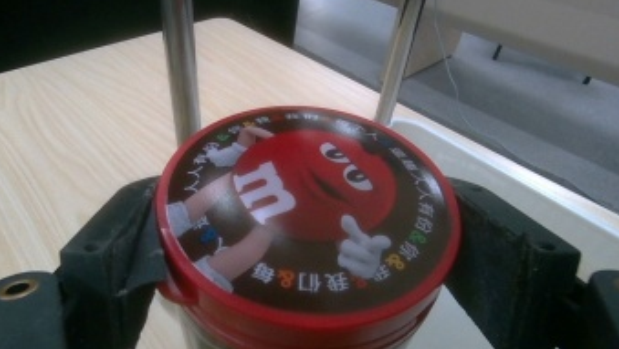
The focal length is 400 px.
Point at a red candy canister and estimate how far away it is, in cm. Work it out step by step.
Position in the image: (307, 205)
Opposite edges: (167, 250), (455, 250)
Span in pixels = 455 − 167 = 288 px
Actual span ≈ 5.3 cm
Distance = focal length × actual span / span in pixels = 400 × 5.3 / 288 = 7.4 cm
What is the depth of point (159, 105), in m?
0.446
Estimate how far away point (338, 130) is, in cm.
9.6
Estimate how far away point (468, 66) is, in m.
2.024
